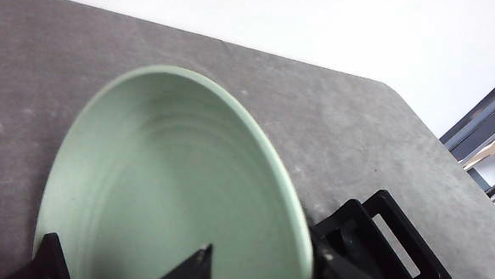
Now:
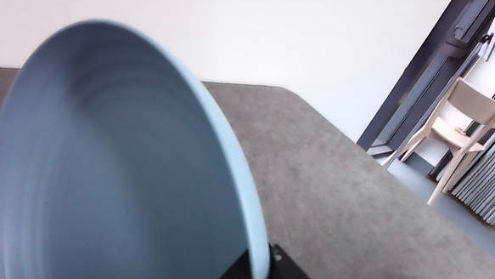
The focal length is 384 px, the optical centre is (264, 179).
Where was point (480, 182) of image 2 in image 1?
out of view
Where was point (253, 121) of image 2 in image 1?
[363, 112]
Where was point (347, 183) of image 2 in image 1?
[441, 186]
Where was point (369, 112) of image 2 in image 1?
[451, 121]
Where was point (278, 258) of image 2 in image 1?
on the gripper
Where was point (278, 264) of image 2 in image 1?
on the gripper
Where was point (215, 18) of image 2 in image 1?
[351, 12]
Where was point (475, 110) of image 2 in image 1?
out of view
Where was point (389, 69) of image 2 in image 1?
[483, 83]
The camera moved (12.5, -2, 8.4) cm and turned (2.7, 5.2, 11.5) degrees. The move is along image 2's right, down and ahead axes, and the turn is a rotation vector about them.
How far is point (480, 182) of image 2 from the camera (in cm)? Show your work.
In image 1: out of view, so can't triangulate
Depth by eye ≈ 297.9 cm
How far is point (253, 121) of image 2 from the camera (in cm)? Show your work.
In image 1: (363, 112)
Lens distortion: small
Corrected for the turn = (363, 112) rotated by (-2.7, -5.2, -11.5) degrees = (313, 117)
Disparity in x = 313 - 253 = 60 px
Pixels from centre = 313 - 264 = 49 px
Depth = (focal length · move right - pixels from centre · move ahead) / disparity = (384 · 12.5 - 49 · 8.4) / 60 = (4800 - 411.6) / 60 = 4388.4 / 60 = 73.1 cm
